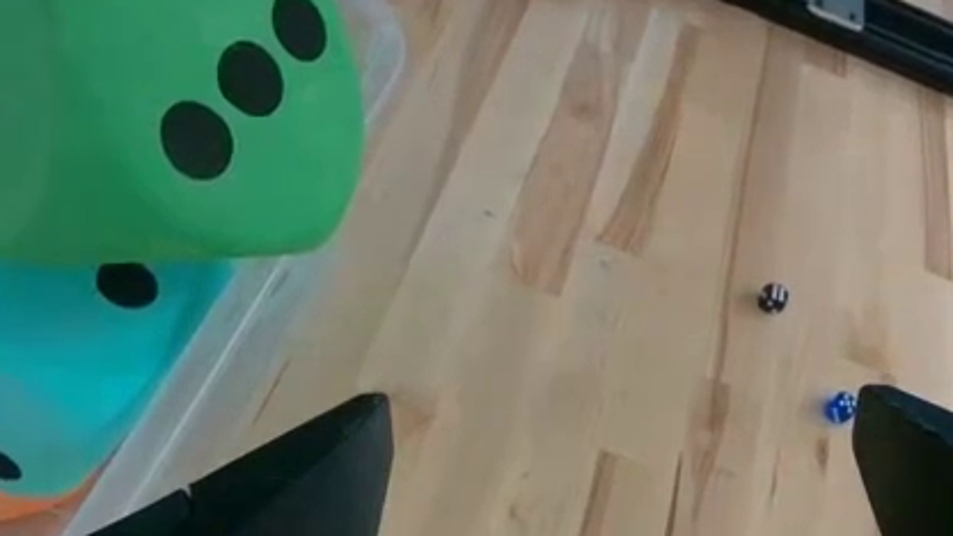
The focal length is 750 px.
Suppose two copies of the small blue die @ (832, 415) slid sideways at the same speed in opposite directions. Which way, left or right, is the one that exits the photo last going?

left

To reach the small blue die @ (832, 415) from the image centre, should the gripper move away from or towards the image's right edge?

towards

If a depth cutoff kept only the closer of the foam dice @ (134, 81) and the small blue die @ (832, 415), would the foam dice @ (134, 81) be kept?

yes

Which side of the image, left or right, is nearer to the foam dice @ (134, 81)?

left

